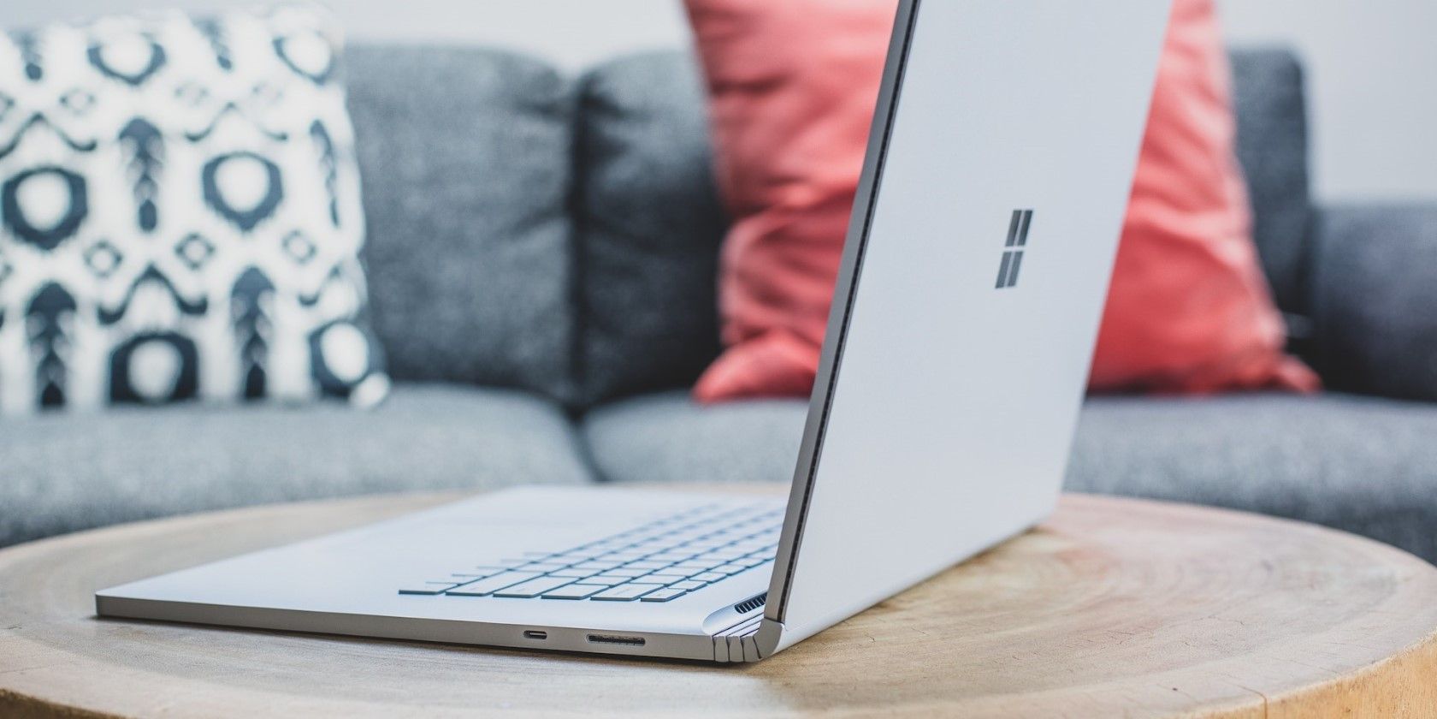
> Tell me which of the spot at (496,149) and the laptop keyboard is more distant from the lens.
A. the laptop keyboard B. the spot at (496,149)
B
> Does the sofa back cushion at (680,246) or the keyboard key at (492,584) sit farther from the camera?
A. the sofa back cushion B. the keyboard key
A
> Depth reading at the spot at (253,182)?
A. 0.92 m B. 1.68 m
B
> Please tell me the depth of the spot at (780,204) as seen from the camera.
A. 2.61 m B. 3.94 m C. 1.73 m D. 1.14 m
C
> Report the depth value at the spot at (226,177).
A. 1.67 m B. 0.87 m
A
